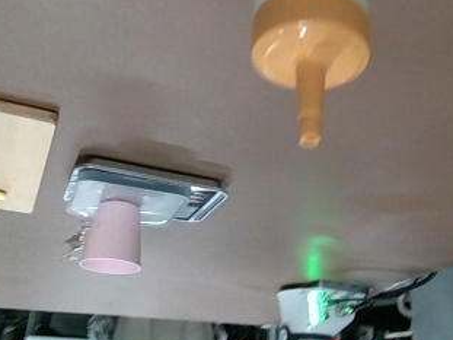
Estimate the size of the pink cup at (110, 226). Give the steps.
True size: about 9.5 cm
Opposite edges: (110, 200), (110, 273)
Size in pixels = 273 - 200 = 73 px
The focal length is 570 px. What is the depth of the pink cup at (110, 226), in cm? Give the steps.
Distance from the camera = focal length * true size / size in pixels = 570 * 9.5 / 73 = 74.2 cm
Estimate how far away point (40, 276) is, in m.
1.339
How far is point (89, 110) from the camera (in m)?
0.611
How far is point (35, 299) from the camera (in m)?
1.611
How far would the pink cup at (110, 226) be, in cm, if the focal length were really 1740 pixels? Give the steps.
Distance from the camera = focal length * true size / size in pixels = 1740 * 9.5 / 73 = 226.4 cm
